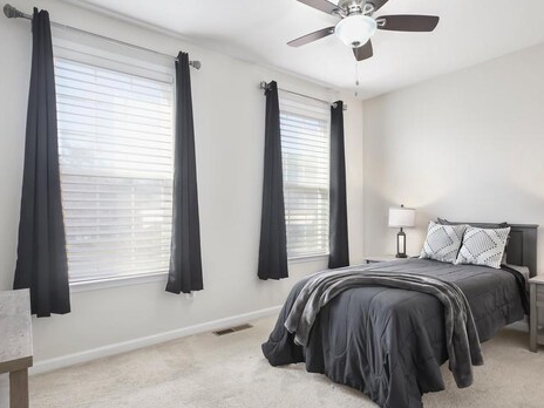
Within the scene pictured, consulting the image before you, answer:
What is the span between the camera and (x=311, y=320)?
237 centimetres

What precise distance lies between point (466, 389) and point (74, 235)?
2993 mm

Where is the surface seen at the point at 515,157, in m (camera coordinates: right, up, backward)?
(2.41, 0.46, -3.35)

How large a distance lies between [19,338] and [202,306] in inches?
93.7

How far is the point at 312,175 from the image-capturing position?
14.7ft

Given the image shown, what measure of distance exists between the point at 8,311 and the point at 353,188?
13.4 feet

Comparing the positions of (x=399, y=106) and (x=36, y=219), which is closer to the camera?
(x=36, y=219)

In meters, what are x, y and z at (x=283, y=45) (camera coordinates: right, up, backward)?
(0.12, 1.51, -3.46)

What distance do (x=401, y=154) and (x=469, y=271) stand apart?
2021mm

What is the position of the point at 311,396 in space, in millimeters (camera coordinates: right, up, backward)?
(251, -1206, -2204)

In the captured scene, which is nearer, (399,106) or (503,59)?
(503,59)

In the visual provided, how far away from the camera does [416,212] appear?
4274 mm

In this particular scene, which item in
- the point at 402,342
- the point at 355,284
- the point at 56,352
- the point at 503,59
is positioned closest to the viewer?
the point at 402,342

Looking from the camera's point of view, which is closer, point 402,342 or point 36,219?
point 402,342

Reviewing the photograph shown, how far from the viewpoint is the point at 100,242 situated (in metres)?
3.01

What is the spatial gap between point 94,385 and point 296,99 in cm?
338

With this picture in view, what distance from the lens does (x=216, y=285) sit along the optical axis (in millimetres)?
3602

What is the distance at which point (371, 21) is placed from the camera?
2275 millimetres

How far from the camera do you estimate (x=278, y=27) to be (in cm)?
313

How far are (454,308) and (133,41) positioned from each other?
128 inches

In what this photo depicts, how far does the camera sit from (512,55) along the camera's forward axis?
3382 mm

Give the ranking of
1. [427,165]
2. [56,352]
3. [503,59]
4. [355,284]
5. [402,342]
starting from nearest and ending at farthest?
[402,342] → [355,284] → [56,352] → [503,59] → [427,165]

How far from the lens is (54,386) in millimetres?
2506
